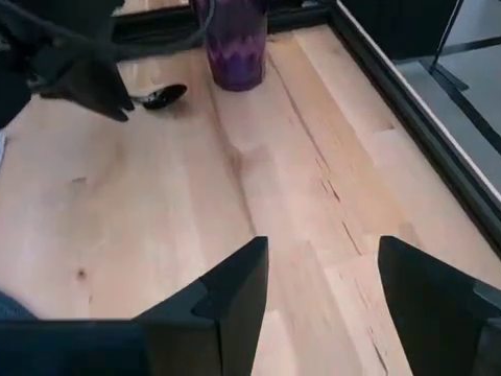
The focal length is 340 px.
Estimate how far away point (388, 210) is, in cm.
30.0
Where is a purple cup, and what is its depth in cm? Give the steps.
Pixel: (237, 30)
Edges: (205, 42), (265, 46)
Apparent size = sqrt((265 - 205)^2 + (46 - 42)^2) = 60 px
Actual size ≈ 6.2 cm
Depth = focal length * actual size / apparent size = 340 * 6.2 / 60 = 35.1 cm
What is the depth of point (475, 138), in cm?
144.4
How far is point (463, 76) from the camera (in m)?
1.683
